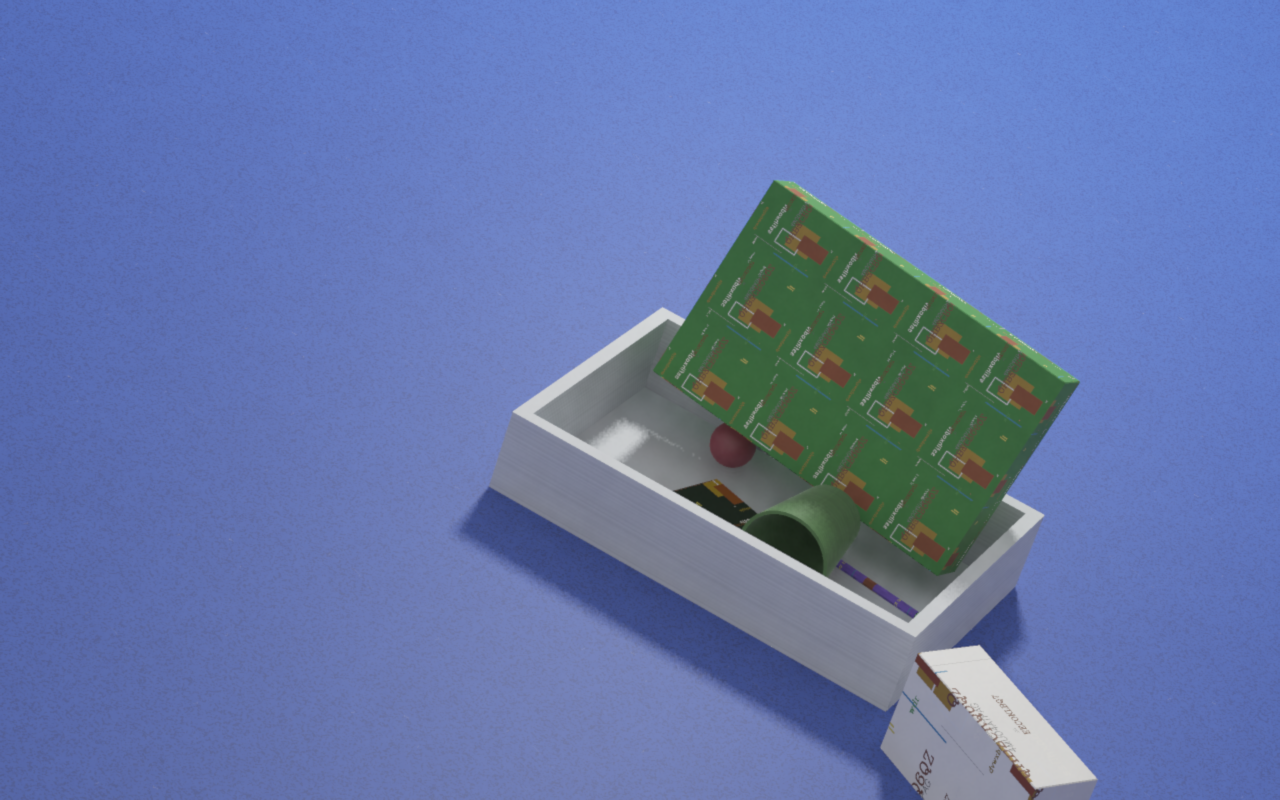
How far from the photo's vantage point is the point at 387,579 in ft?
10.156

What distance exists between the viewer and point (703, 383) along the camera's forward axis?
3330mm

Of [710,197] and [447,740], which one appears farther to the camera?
[710,197]

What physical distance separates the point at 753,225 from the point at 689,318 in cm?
9.6

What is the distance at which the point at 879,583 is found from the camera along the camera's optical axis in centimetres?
328.6

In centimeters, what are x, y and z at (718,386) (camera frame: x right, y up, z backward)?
(6.6, 1.1, -332.5)

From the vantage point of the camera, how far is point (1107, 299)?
12.577ft

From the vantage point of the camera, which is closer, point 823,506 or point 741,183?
point 823,506

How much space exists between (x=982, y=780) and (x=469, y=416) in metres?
0.593

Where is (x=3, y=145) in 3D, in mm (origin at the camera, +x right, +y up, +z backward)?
(-559, 224, -3485)

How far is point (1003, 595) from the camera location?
10.901ft

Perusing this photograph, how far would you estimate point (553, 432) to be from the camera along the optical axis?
10.501ft

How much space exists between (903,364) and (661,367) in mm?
212

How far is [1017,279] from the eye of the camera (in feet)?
12.517

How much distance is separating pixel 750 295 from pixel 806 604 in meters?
0.307

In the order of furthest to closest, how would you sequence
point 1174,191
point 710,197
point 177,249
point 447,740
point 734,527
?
point 1174,191
point 710,197
point 177,249
point 734,527
point 447,740

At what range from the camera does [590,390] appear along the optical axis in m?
3.317
